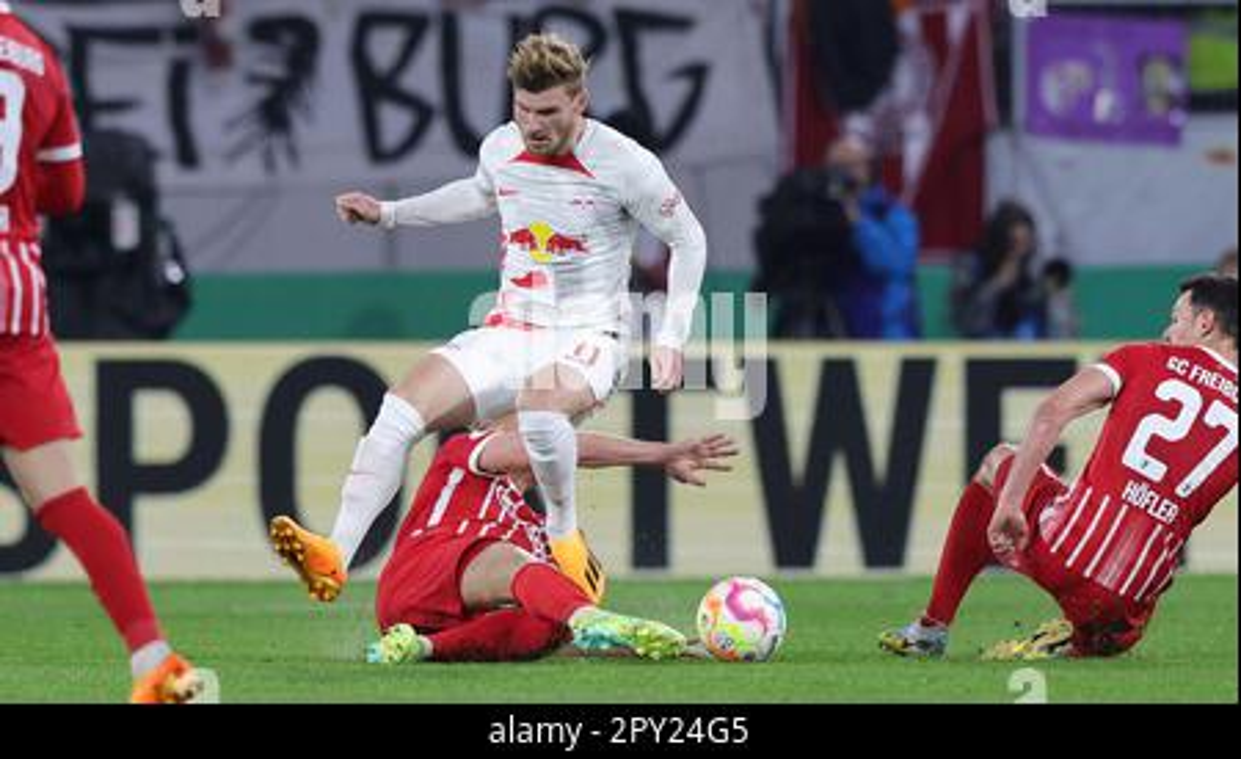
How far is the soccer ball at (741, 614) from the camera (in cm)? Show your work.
Opposite edges: (695, 619), (787, 619)
Real span ≈ 28.0 cm
Apparent span = 787 − 695 = 92 px
Focal length ≈ 3370 px
Distance from the camera = focal length × real span ÷ apparent span = 3370 × 28.0 ÷ 92 = 1025.7 cm
